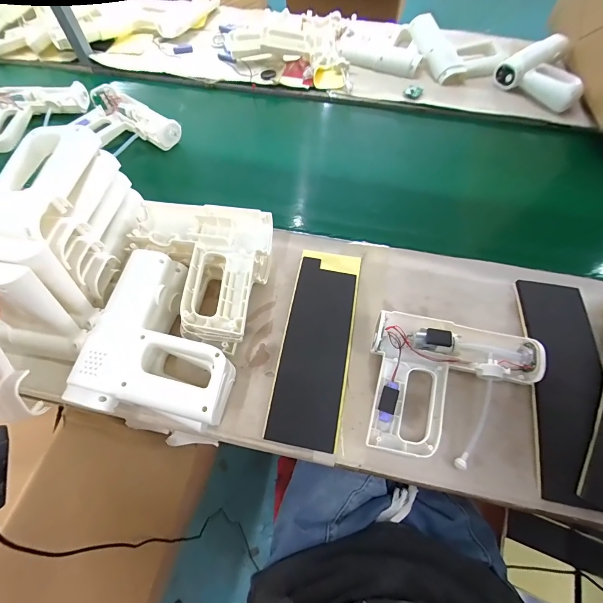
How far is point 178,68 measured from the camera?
770 millimetres

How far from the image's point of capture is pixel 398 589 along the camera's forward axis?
38.1 cm

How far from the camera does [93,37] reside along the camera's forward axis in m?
0.780

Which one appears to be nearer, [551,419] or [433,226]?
[551,419]

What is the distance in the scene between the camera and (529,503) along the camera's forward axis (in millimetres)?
369

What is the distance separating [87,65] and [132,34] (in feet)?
0.479

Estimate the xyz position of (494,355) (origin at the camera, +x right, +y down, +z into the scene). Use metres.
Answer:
(0.267, 0.075, 0.424)

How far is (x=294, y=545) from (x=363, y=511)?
10.6cm

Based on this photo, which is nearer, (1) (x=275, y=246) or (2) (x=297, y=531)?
(2) (x=297, y=531)

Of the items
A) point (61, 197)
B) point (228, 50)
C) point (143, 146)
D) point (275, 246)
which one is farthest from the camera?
point (228, 50)

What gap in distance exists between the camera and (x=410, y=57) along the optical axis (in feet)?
2.416

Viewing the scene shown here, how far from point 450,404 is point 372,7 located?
147.0cm

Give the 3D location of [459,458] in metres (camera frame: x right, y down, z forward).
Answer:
(0.197, 0.196, 0.383)

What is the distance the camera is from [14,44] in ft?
2.543

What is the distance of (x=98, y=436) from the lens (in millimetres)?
437

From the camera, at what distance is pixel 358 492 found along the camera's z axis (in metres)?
0.454

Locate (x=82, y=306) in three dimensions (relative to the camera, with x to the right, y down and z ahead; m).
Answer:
(-0.284, 0.007, 0.398)

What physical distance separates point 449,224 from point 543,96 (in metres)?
0.391

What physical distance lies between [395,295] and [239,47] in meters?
0.713

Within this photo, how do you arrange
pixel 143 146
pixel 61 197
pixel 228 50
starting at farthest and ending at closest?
1. pixel 228 50
2. pixel 143 146
3. pixel 61 197

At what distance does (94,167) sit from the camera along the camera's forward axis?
0.414m

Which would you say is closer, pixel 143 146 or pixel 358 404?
pixel 358 404

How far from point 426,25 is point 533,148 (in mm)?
393
